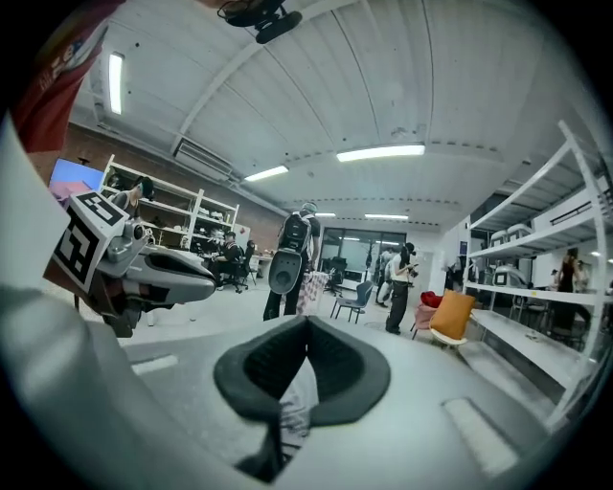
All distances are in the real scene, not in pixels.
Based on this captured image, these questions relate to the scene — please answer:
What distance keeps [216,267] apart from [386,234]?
5.525 metres

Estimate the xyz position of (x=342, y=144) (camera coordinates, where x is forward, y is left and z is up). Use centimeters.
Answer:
(209.4, -57.0, 167.1)

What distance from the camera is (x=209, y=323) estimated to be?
1.444 metres

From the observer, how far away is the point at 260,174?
2783 mm

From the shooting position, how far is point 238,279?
3152mm

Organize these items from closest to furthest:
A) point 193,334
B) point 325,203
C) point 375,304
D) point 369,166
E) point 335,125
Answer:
point 193,334, point 335,125, point 369,166, point 375,304, point 325,203

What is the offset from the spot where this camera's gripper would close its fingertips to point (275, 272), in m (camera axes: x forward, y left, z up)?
(1.422, 0.352, -0.248)

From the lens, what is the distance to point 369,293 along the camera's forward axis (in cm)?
206.4

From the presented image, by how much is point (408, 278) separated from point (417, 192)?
2059 mm

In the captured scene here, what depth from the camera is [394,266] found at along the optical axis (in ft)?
7.964

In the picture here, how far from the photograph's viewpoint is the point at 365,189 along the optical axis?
338.4cm

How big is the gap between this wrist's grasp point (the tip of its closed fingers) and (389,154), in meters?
2.246

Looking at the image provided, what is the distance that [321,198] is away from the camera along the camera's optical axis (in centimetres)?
446.2

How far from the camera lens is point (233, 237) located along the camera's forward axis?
2943 mm

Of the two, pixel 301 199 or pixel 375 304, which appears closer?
pixel 375 304

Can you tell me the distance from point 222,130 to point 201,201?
175.4 centimetres

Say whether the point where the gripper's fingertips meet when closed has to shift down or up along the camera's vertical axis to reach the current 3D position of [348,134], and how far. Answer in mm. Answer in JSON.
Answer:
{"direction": "up", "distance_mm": 1738}

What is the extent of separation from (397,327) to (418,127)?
124.12 inches

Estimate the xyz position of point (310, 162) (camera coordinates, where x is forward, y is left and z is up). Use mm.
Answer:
(2556, -48, 1595)

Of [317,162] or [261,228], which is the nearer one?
[317,162]

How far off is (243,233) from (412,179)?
4340 mm

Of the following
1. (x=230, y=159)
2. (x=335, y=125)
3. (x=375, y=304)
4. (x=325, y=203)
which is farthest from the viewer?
(x=325, y=203)

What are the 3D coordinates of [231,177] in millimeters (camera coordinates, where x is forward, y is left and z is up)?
(3457, 2107, 1841)

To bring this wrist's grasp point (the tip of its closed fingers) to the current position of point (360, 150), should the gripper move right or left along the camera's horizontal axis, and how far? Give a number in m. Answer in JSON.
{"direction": "right", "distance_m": 0.717}

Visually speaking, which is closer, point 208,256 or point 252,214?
point 208,256

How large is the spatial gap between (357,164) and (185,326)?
3.658 meters

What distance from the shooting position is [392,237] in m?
4.974
